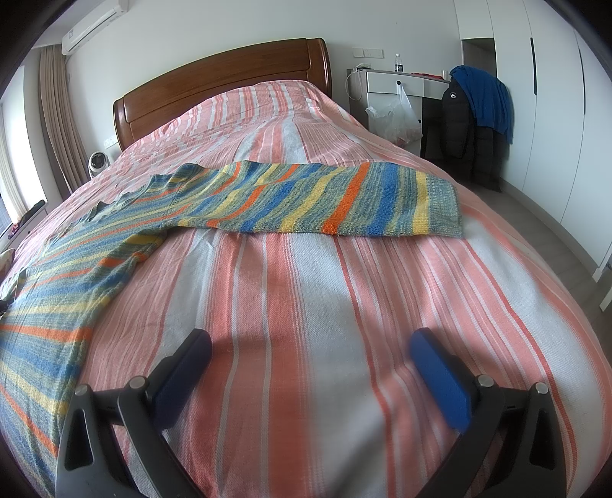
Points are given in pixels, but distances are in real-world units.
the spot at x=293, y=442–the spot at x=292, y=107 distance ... 138.4 cm
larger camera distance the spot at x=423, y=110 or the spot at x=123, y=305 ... the spot at x=423, y=110
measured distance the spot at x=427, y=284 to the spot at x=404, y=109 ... 150.6 cm
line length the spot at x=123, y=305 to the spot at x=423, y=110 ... 175.5 cm
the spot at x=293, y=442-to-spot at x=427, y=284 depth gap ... 4.5 cm
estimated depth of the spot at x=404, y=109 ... 114.7 cm
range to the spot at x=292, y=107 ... 109.8 cm
